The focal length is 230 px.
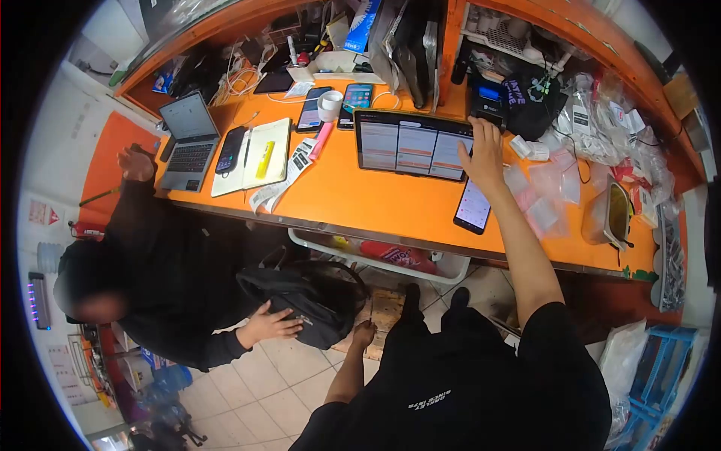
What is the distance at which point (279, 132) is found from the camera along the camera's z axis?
1.924 ft

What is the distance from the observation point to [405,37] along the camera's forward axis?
0.343 m

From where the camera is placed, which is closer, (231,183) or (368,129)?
(368,129)

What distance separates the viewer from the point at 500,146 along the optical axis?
0.367m

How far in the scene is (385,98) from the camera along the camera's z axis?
0.556 m

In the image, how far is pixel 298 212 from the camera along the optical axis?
0.548 m

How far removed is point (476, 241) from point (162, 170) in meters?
1.166

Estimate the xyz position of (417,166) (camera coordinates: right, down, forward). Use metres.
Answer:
(0.103, -0.154, 0.504)

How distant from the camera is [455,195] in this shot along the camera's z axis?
0.510 meters

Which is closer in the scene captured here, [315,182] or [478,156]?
[478,156]

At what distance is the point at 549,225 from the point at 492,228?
0.580ft

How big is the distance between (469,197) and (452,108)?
0.905ft

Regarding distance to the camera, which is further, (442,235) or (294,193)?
(294,193)

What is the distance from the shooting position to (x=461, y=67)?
1.632 feet

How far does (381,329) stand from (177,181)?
3.264 ft

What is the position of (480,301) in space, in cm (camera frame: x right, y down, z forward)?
(64.7, 40.1, 124.0)

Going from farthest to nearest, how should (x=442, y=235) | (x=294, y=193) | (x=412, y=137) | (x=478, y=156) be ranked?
(x=294, y=193) > (x=442, y=235) > (x=412, y=137) > (x=478, y=156)

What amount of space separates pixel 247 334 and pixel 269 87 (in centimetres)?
83.3

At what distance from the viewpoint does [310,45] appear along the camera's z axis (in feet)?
1.609

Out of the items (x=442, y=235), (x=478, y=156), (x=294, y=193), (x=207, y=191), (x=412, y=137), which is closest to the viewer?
(x=478, y=156)

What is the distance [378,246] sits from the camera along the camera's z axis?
1020 mm

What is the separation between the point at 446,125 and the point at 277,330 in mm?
675

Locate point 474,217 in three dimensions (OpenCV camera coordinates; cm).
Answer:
(23.3, -3.9, 49.3)
